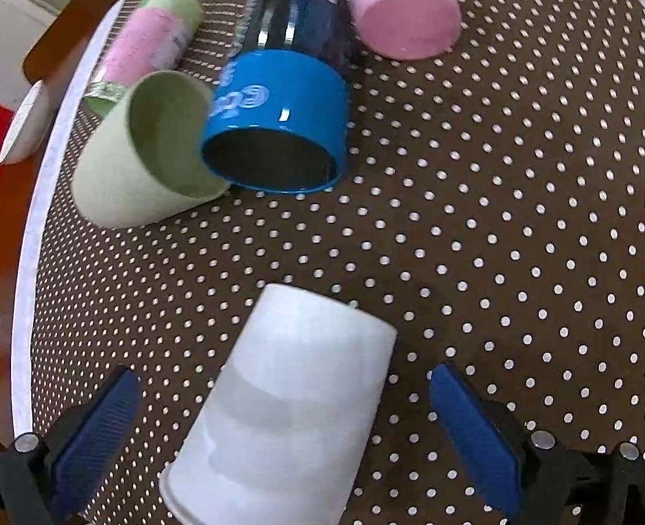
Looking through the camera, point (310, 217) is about 17.9 cm away.
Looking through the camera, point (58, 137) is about 38.7 cm away.
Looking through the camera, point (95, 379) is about 22.3 cm away.
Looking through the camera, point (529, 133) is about 13.9 cm away.
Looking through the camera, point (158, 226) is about 22.7 cm away.
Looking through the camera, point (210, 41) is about 26.8 cm away.
